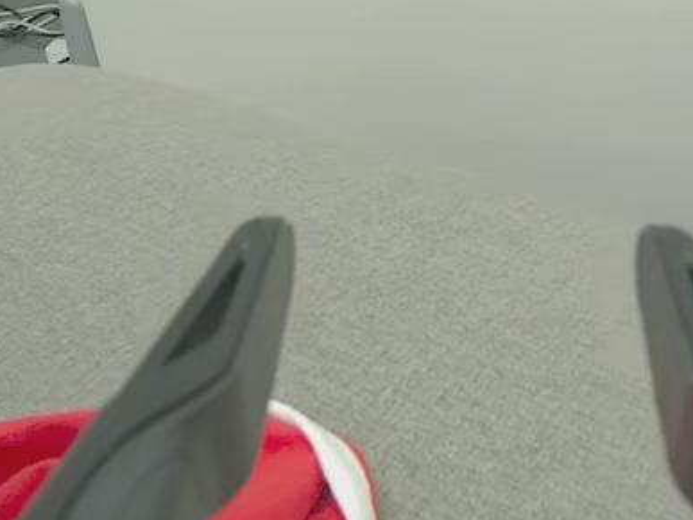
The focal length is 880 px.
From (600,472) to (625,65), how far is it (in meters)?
0.455

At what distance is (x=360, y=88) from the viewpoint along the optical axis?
0.867 meters

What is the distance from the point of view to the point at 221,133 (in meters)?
0.531

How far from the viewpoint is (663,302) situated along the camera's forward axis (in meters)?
0.091

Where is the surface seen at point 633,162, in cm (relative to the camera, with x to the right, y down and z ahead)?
(23.4, -8.0, 69.3)

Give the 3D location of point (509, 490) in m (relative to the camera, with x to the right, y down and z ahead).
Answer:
(0.052, 0.072, 0.277)

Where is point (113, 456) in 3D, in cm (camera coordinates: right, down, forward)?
(-1.9, 1.6, 7.7)

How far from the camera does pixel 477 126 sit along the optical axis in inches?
31.00

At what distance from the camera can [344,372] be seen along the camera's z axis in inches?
12.95

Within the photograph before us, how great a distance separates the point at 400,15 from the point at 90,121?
0.333 metres

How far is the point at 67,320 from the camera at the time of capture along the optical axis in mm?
374

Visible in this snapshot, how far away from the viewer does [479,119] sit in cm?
78.3

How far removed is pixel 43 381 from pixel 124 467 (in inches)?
11.24

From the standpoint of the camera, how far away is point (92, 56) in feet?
3.842

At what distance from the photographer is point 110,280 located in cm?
39.5

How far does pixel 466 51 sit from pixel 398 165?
31.1 cm
